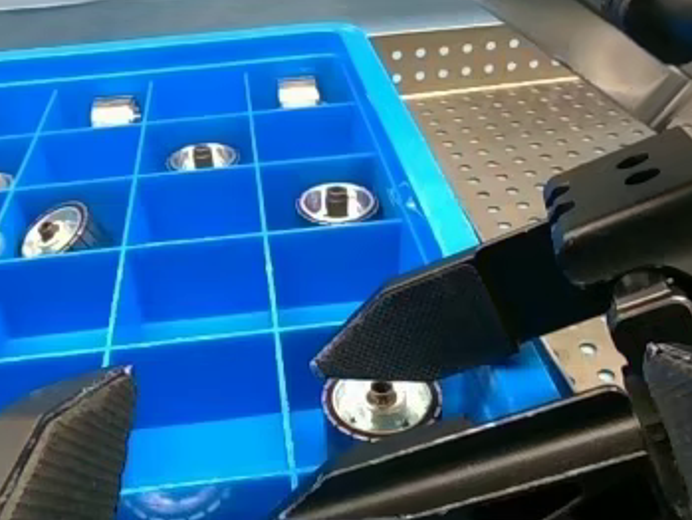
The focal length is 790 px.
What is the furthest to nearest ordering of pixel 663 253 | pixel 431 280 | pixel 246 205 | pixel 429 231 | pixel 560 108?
pixel 560 108 > pixel 246 205 > pixel 429 231 > pixel 431 280 > pixel 663 253

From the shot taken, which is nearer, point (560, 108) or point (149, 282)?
point (149, 282)

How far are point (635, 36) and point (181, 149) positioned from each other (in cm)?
28.0

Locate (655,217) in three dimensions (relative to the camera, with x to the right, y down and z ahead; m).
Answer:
(0.049, -0.007, 0.127)

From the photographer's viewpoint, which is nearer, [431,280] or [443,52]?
[431,280]

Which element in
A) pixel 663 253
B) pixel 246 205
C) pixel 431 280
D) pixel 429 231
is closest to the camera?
pixel 663 253

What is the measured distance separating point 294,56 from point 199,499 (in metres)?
0.29

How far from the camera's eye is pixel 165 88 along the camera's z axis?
1.344ft

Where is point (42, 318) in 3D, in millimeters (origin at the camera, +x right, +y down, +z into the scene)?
(-113, 22, 288)

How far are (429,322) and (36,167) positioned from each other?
0.756 feet

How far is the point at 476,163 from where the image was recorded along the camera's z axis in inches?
16.22

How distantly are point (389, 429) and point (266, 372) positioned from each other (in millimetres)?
52

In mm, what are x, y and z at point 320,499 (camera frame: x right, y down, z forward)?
(-4, 40, 130)

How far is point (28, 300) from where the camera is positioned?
284mm

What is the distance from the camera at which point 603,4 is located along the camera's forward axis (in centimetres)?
11.0

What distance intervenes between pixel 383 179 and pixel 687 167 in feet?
0.63

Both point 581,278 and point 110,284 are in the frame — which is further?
point 110,284

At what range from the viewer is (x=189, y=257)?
287mm

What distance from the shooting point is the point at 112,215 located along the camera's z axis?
32.6 centimetres

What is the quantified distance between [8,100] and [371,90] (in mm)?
192

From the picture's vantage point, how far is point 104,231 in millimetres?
318

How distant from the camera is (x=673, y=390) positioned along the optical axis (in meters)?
0.10

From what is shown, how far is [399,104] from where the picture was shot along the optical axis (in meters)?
0.34
